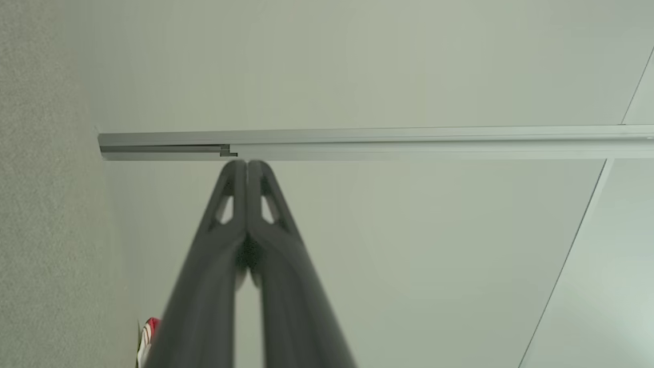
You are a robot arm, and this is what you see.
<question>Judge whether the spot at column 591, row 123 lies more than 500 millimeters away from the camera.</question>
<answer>yep</answer>
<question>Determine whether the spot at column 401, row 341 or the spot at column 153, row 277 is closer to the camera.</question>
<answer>spot at column 153, row 277</answer>
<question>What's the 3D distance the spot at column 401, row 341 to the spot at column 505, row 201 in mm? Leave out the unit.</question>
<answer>465</answer>
